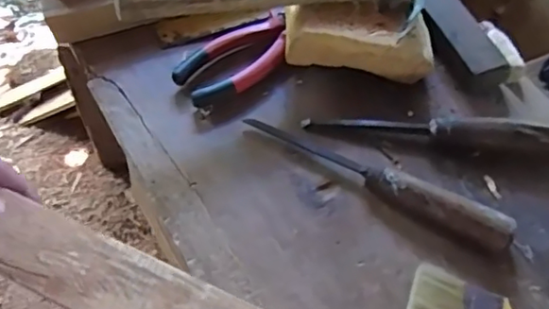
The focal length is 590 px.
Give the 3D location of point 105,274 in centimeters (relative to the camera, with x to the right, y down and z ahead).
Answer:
(-13.2, 9.3, 45.5)

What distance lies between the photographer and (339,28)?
1.770ft

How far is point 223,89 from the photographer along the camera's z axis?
552 millimetres

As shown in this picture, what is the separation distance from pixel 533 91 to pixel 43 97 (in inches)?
55.92

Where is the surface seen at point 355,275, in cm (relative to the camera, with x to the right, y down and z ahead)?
(6.3, 9.5, 47.5)

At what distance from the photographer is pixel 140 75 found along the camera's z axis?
22.74 inches

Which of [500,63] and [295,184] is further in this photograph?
[500,63]

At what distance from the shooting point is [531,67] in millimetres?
724

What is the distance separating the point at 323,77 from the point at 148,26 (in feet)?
0.619

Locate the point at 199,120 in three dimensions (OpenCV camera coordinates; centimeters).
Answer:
(-7.1, -3.2, 54.7)

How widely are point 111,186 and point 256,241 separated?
989 mm

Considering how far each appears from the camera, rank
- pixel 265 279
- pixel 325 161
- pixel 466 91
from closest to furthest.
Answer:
pixel 265 279 → pixel 325 161 → pixel 466 91

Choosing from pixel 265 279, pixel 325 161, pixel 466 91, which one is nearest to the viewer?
pixel 265 279

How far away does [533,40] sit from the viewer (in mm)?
861

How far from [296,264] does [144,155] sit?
0.168 m

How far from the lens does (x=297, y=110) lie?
0.573m

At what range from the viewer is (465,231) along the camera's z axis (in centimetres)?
47.5

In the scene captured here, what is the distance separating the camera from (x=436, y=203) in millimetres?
483

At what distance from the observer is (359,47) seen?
0.537 m

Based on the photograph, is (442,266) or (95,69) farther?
(95,69)

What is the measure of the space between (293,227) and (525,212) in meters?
0.196

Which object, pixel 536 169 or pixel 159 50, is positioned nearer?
pixel 536 169
